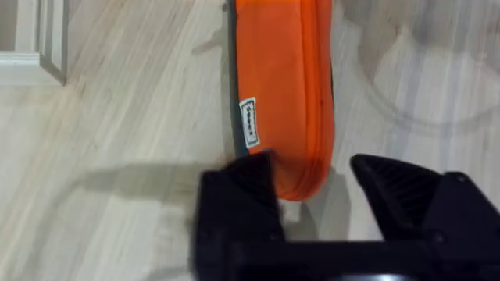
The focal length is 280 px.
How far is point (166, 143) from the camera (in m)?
0.251
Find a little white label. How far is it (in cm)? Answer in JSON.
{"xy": [247, 104], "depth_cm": 23.1}
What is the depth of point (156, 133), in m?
0.251
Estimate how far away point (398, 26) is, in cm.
31.8
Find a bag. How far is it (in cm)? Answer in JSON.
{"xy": [280, 27], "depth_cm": 21.0}
